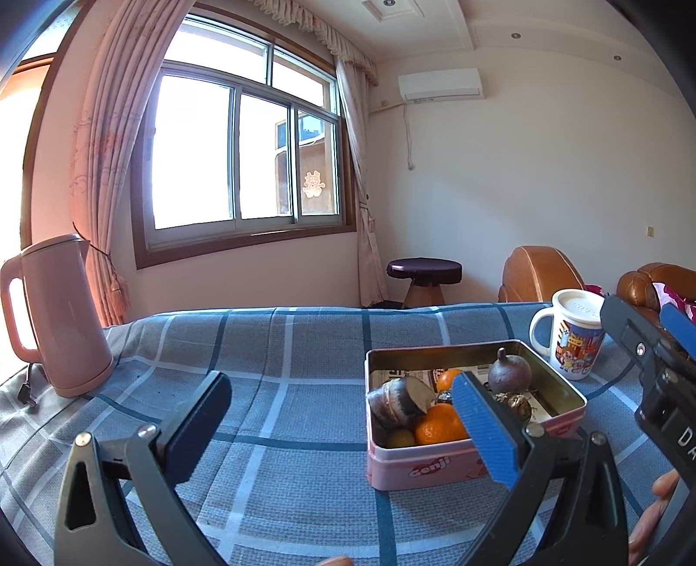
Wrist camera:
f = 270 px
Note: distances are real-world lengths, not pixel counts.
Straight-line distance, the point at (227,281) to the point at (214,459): 4 feet.
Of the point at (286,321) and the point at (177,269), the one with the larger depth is the point at (177,269).
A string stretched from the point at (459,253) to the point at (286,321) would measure 7 feet.
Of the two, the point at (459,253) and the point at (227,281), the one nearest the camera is the point at (227,281).
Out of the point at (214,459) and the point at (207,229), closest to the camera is the point at (214,459).
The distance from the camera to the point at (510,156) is 6 feet.
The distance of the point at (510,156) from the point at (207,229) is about 8 feet.
